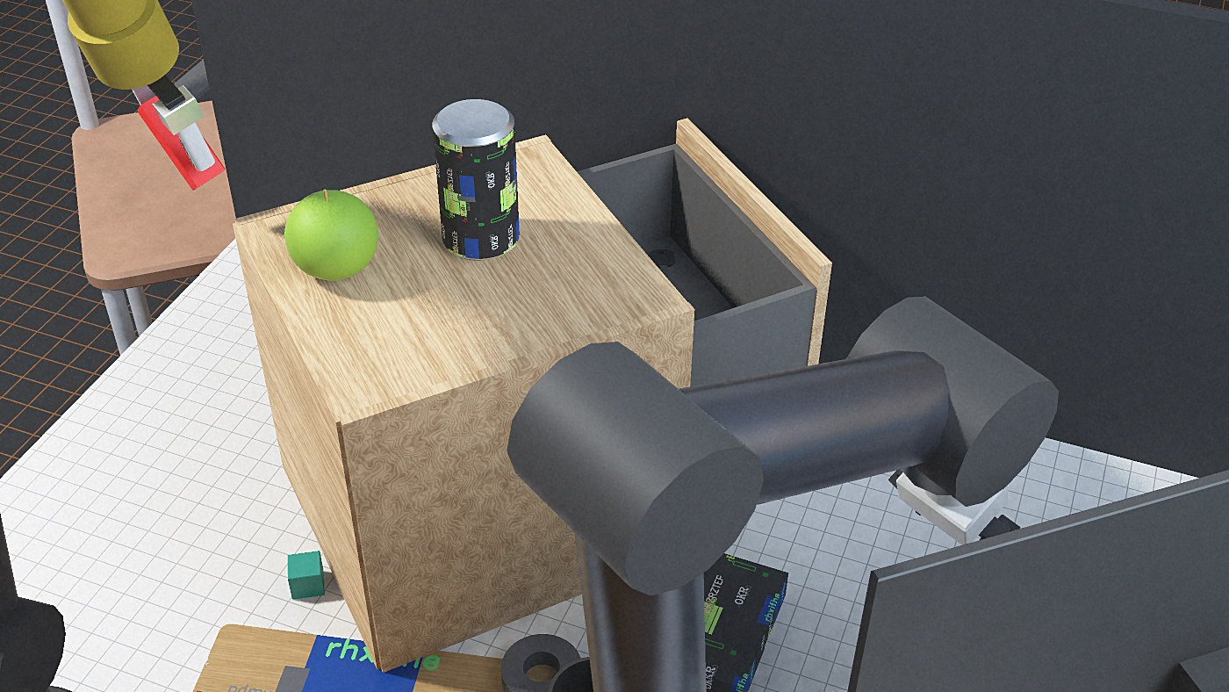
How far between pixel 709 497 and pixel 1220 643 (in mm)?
432

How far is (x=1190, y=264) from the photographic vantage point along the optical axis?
131.3cm

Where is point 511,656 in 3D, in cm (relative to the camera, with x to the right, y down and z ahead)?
(-9.0, 27.1, 126.5)

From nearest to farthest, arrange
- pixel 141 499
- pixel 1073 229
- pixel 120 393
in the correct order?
pixel 1073 229 → pixel 141 499 → pixel 120 393

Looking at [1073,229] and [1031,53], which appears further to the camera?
[1073,229]

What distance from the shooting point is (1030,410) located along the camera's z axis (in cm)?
88.1

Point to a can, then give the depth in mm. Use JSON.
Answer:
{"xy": [477, 178], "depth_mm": 1160}

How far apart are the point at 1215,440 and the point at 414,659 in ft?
2.632

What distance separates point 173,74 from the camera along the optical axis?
3259 millimetres

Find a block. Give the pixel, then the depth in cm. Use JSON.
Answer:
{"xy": [305, 574], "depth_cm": 131.9}

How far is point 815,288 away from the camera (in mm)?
1258

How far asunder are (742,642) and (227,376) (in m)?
0.648

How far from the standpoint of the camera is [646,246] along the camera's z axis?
147.4cm

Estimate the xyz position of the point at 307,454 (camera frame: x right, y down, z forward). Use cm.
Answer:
(-26.8, 9.5, 126.5)

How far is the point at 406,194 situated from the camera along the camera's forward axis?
129.1 centimetres

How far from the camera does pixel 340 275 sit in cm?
117.4

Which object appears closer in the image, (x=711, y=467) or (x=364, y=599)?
(x=711, y=467)

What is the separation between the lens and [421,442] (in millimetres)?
1121

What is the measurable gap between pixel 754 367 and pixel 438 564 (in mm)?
325
